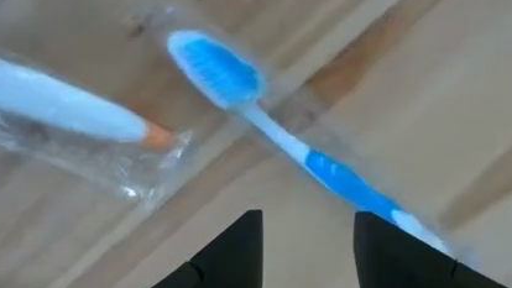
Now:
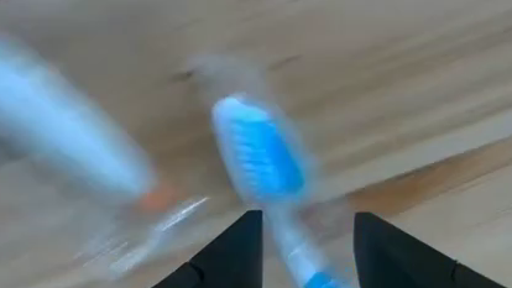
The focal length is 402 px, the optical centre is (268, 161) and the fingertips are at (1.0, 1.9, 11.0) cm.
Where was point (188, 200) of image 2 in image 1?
[181, 136]
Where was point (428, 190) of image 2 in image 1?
[369, 58]
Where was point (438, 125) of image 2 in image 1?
out of view
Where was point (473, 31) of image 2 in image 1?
out of view
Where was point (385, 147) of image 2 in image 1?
[318, 32]
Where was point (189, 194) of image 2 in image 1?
[180, 128]
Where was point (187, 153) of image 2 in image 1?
[165, 94]
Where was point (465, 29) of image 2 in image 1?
out of view
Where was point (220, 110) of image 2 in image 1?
[174, 47]
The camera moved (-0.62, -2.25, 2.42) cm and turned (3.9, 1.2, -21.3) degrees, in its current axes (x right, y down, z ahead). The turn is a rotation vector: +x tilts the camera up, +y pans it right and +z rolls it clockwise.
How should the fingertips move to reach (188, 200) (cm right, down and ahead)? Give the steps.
In image 1: (181, 136)
Lens distortion: small
Without the rotation = (181, 136) rotated by (-3.9, -1.2, 21.3) degrees = (183, 131)
Disparity in y = 131 − 200 = -69 px
Pixels from centre = 131 − 161 = -30 px
Depth = (focal length × move down − pixels from centre × move ahead) / disparity = (402 × (-2.25) − (-30) × 2.42) / (-69) = (-904.5 − (-72.6)) / (-69) = -831.9 / (-69) = 12.1 cm
Right of the camera = (x − centre x) × depth / focal length = (188 − 268) × 12.1 / 402 = -2.4 cm
Down from the camera = (y − centre y) × depth / focal length = (200 − 161) × 12.1 / 402 = 1.2 cm
From the fingertips = (right, down, depth) − fingertips = (-2.4, 1.2, 12.1) − (1.0, 1.9, 11.0) = (-3.4, -0.7, 1.1) cm
Between the fingers? maybe
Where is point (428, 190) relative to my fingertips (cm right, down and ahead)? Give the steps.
In image 1: (369, 58)
Lens distortion: small
Without the rotation = (369, 58) rotated by (-3.9, -1.2, 21.3) degrees = (384, 128)
Disparity in y = 128 − 190 = -62 px
Pixels from centre = 128 − 161 = -33 px
Depth = (focal length × move down − pixels from centre × move ahead) / disparity = (402 × (-2.25) − (-33) × 2.42) / (-62) = (-904.5 − (-79.86)) / (-62) = -824.64 / (-62) = 13.3 cm
Right of the camera = (x − centre x) × depth / focal length = (428 − 268) × 13.3 / 402 = 5.3 cm
Down from the camera = (y − centre y) × depth / focal length = (190 − 161) × 13.3 / 402 = 1.0 cm
From the fingertips = (right, down, depth) − fingertips = (5.3, 1.0, 13.3) − (1.0, 1.9, 11.0) = (4.3, -0.9, 2.3) cm
Between the fingers? no
